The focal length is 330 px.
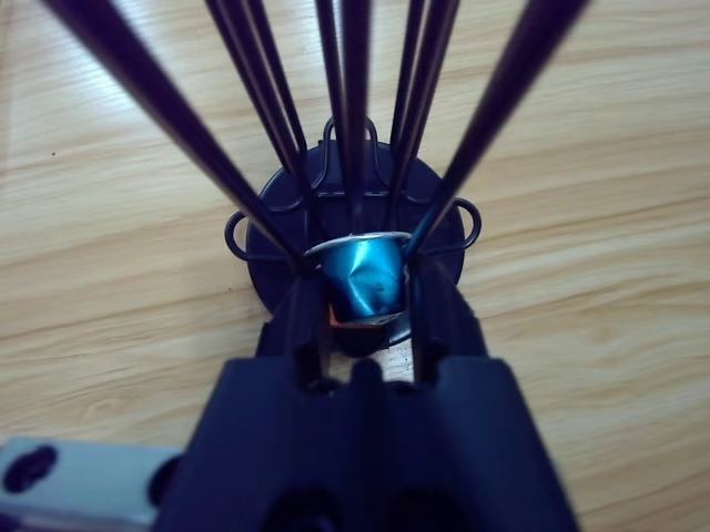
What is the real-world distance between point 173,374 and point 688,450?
267 mm

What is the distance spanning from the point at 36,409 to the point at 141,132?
15.2cm

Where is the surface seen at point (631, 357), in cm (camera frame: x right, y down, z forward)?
(14.1, 4.0, 17.1)

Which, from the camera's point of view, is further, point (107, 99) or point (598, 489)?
point (107, 99)

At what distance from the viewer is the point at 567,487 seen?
0.526 feet

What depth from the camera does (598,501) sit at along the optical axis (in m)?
0.160

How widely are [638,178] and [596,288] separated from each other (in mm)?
72

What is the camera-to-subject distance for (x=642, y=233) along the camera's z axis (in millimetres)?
182

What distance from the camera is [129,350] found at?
162 mm

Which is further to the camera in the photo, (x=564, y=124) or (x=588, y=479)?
(x=564, y=124)

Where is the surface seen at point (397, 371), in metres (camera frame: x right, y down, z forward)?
(0.017, 0.045, 0.166)

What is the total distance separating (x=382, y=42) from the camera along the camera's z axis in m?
0.194

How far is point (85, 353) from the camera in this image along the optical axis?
0.529 ft

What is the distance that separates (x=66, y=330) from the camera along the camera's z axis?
6.40 inches

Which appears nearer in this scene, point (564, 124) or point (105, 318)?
point (105, 318)

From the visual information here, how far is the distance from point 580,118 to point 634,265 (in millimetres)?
90

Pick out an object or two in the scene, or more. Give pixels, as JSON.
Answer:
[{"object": "black wire capsule rack", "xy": [353, 227]}, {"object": "blue capsule", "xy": [363, 274]}]

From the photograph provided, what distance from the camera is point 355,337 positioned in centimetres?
15.2
